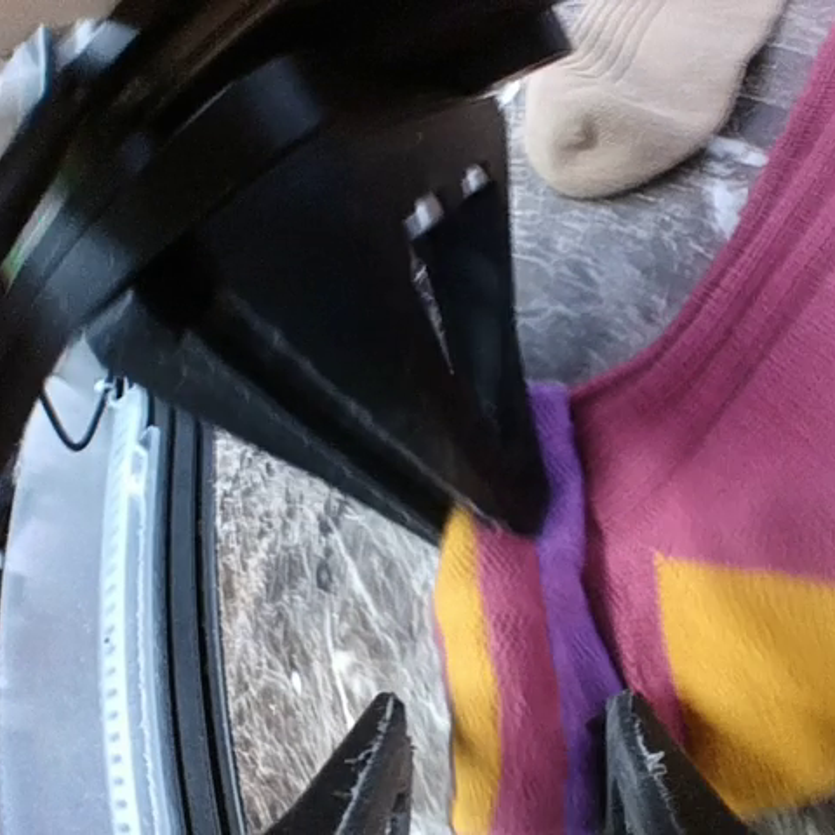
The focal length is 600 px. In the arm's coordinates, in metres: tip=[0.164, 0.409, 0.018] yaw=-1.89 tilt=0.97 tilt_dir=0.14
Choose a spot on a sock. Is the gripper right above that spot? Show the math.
Sock: pixel (647, 86)
Where the gripper would land: (511, 721)
Error right in the image ~ 0.036 m
Error up in the image ~ 0.155 m
Image right, in the arm's axes = (cos(yaw), sin(yaw)) = (cos(-1.89), sin(-1.89)) = (-0.314, -0.949)
Image up, in the arm's axes = (-sin(yaw), cos(yaw)) = (0.949, -0.314)
Move = error right * image right + error up * image up = 0.036 * (-0.314, -0.949) + 0.155 * (0.949, -0.314) = (0.136, -0.083) m
Target = tip + move = (0.164, 0.409) + (0.136, -0.083) = (0.300, 0.326) m
Length of the move = sqrt(0.136**2 + (-0.083)**2) = 0.159 m
Lined up (within 0.02 m)? 0.159 >= 0.02, so no
